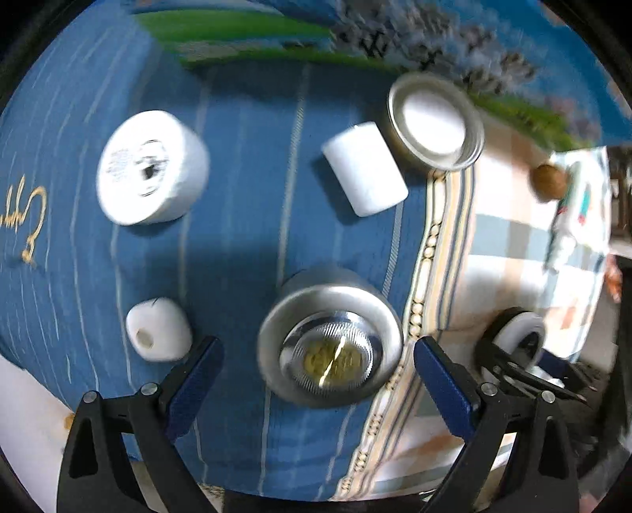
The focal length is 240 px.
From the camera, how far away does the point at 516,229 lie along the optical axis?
0.15 m

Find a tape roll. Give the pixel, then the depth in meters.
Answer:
[152, 168], 0.103 meters

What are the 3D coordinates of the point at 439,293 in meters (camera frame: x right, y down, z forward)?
(0.087, 0.018, 0.157)

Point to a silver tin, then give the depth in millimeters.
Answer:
(330, 339), 101 millimeters

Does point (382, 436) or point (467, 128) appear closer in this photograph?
point (467, 128)

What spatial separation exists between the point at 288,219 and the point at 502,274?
173 millimetres

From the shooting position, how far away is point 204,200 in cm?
13.9

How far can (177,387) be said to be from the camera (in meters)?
0.07

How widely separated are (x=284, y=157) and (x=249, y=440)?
9.09 inches

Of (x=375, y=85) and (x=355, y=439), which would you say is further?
(x=355, y=439)

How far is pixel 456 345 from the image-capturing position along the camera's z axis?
6.54 inches

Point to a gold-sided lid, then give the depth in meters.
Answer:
[434, 122], 0.117 meters

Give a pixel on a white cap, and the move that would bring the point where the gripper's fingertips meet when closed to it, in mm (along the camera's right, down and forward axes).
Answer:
(365, 169), offset (25, -86, -13)

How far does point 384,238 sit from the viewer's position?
14.9cm

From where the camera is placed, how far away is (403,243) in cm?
15.0

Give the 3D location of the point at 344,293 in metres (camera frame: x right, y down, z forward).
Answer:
(0.012, 0.011, 0.105)

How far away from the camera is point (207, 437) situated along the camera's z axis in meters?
0.17

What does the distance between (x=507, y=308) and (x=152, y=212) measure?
270 millimetres

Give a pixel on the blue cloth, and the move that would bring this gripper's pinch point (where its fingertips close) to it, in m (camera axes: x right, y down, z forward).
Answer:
(236,236), offset (-0.049, -0.054, 0.014)

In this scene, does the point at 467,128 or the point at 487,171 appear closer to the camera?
the point at 467,128

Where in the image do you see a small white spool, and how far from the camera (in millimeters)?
(157, 329), 135 millimeters

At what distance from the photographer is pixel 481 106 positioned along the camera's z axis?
121 mm

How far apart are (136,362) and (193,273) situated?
109mm
